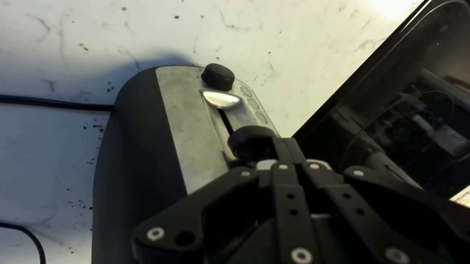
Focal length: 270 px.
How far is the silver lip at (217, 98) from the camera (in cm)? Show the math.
Real size: about 3.2 cm
Endpoints: (202, 96), (239, 103)
Apparent size = sqrt((239 - 202)^2 + (103 - 96)^2) = 38 px
Depth = focal length * real size / apparent size = 270 * 3.2 / 38 = 22.7 cm
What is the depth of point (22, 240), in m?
0.351
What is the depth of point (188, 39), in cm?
24.7
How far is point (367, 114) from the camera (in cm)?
41.2
